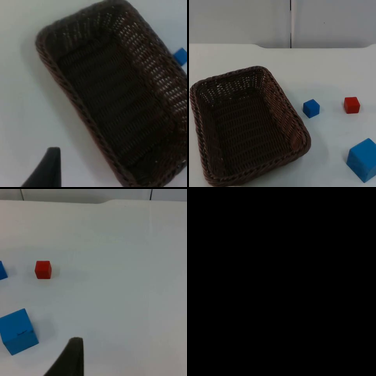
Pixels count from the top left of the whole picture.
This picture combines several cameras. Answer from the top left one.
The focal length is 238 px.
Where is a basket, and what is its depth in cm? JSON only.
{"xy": [70, 97], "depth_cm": 36.1}
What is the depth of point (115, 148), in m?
0.41
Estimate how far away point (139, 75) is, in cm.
45.8
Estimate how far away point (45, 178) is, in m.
0.11
